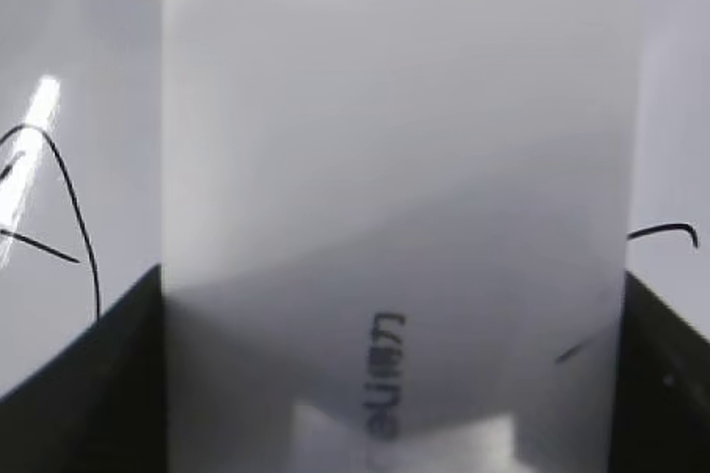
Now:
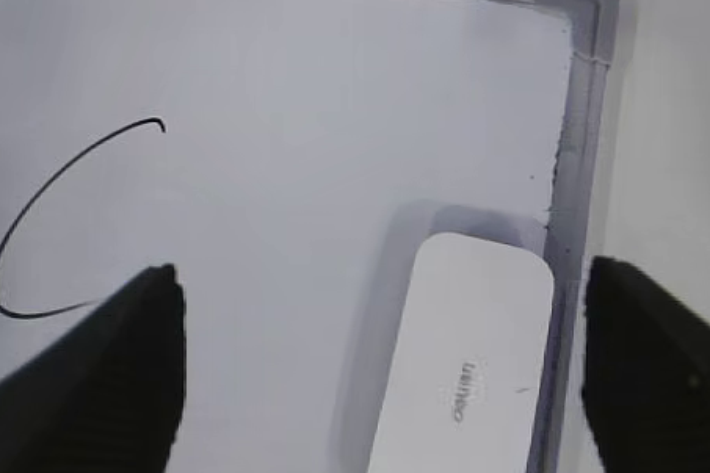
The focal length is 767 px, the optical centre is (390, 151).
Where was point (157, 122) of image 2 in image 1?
[689, 232]
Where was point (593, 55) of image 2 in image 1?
out of view
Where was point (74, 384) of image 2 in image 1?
on the gripper
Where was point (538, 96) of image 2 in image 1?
out of view
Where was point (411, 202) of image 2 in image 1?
out of view
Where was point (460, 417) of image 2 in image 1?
out of view
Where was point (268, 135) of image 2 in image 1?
out of view
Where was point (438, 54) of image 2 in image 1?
out of view
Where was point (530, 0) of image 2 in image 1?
out of view
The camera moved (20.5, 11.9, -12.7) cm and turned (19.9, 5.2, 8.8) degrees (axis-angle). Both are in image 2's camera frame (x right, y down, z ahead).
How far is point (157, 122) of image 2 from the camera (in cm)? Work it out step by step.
In image 1: (689, 232)
Lens distortion: small
Corrected for the turn = (689, 232) rotated by (-19.9, -5.2, -8.8) degrees = (665, 468)
Parallax in x = 665 − 157 = 508 px
Pixels from centre = 665 − 390 = 275 px
Depth = (focal length × move right − pixels from centre × move ahead) ÷ parallax = (767 × 20.5 − 275 × (-12.7)) ÷ 508 = (15723.5 − (-3492.5)) ÷ 508 = 19216 ÷ 508 = 37.8 cm
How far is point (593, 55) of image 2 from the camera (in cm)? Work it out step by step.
In image 1: out of view, so can't triangulate
Depth by eye ≈ 38.4 cm
